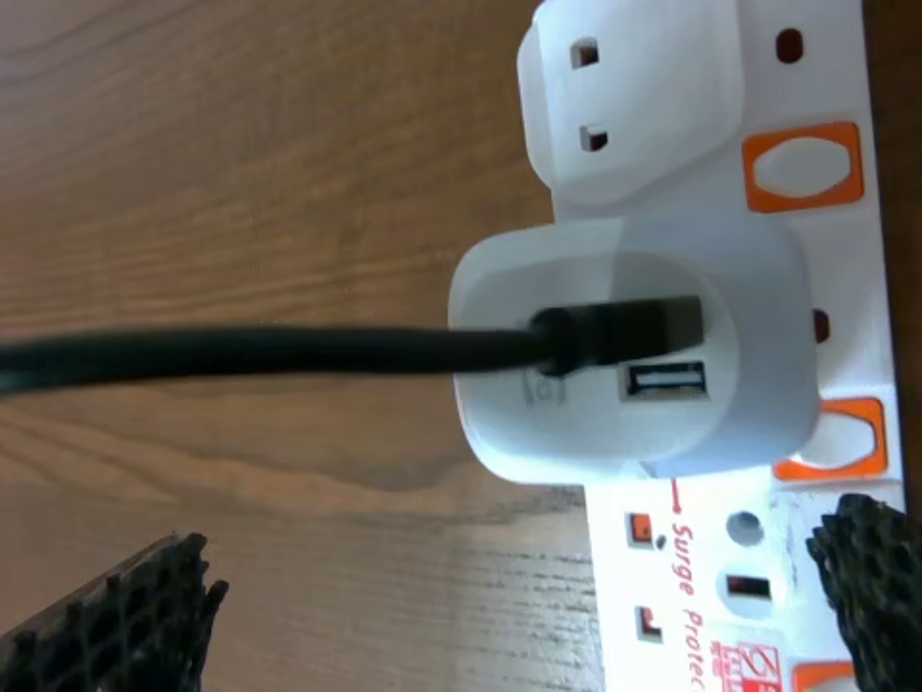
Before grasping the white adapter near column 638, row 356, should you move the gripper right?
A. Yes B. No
A

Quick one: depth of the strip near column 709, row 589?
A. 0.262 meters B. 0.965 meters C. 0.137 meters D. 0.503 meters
C

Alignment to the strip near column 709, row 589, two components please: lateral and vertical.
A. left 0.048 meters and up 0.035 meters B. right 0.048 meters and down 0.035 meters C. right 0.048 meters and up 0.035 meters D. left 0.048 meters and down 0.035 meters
B

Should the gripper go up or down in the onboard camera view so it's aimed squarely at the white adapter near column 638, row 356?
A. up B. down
A

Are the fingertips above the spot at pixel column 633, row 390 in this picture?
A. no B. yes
A

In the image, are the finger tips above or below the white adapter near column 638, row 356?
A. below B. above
A

